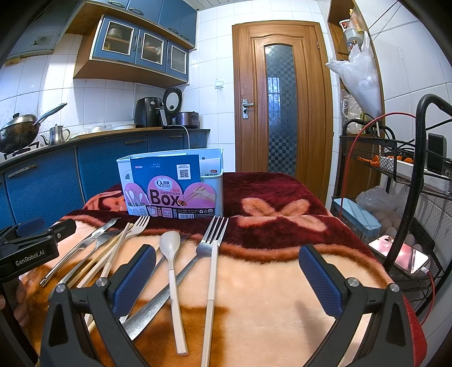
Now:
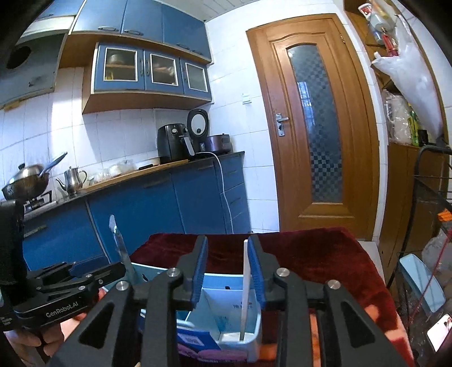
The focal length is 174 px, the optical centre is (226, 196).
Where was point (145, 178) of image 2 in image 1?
[127, 136]
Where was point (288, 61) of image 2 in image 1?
[263, 56]
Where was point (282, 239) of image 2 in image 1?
[235, 174]
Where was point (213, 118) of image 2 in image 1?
[186, 98]
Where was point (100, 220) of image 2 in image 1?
[84, 167]
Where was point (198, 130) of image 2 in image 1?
[171, 107]
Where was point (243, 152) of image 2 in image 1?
[209, 130]
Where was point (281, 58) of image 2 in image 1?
[258, 53]
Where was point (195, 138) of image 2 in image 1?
[168, 113]
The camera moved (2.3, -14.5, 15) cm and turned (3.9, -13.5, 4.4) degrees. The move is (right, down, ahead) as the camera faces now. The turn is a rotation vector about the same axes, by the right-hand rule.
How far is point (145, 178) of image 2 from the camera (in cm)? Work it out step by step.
In image 1: (127, 136)
Lens distortion: too large to triangulate
Depth by eye ≈ 74.9 cm
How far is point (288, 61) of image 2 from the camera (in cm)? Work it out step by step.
In image 1: (263, 56)
Lens distortion: too large to triangulate
Depth by eye ≈ 97.0 cm
